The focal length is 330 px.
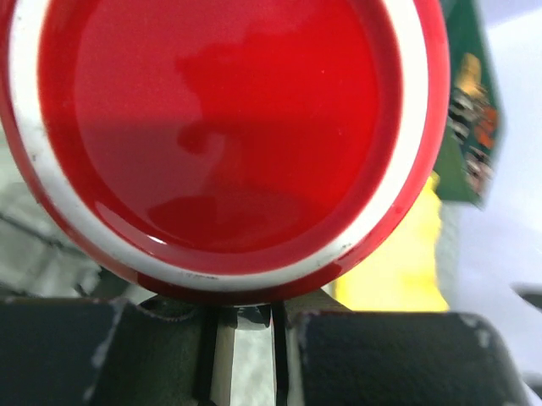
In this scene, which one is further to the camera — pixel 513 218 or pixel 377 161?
pixel 513 218

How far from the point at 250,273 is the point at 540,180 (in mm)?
767

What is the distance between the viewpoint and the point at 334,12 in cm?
7.4

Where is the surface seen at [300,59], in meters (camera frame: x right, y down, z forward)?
(0.007, -0.033, 0.075)

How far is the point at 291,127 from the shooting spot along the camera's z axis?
7.8 cm

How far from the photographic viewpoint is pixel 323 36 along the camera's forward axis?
0.074 m

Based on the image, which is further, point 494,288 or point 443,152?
point 494,288

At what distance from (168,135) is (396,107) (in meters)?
0.053

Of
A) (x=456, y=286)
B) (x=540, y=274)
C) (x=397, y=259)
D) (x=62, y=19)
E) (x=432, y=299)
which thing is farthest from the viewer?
(x=456, y=286)

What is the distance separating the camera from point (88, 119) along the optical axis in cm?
7.6

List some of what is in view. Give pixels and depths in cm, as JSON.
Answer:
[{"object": "red mug", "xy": [229, 127], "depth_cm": 7.8}, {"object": "yellow cloth", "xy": [398, 271], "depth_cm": 48.2}]

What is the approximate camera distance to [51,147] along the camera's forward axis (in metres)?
0.073

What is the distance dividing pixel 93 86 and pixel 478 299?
32.65 inches

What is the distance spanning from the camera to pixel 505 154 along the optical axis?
675 millimetres

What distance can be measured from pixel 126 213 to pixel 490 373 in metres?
0.074

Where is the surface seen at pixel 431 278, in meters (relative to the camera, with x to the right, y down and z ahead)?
(0.265, 0.121, 0.539)

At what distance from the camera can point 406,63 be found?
0.237 ft

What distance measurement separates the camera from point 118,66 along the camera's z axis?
0.075m
